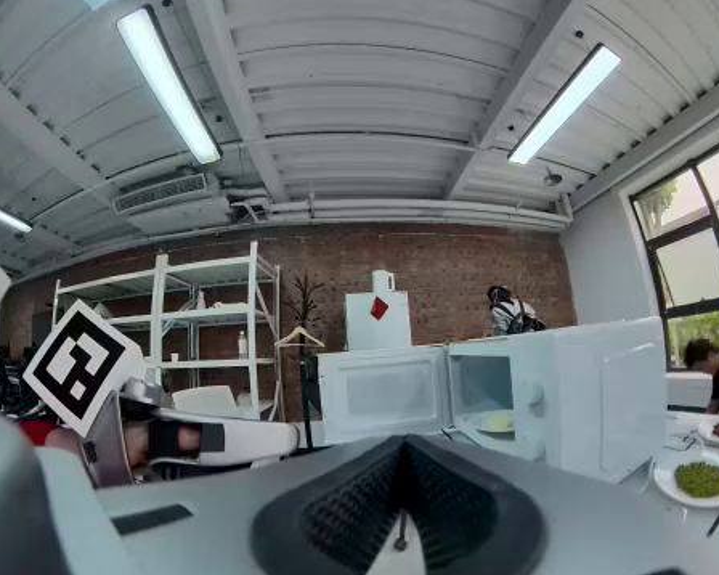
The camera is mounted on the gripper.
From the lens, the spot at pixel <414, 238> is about 101.9 in away.
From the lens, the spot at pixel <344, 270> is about 99.1 in away.
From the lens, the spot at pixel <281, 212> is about 95.4 in away.
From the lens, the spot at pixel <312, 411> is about 82.6 in away.
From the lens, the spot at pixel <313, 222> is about 102.7 in away.
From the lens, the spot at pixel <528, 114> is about 57.0 in away.
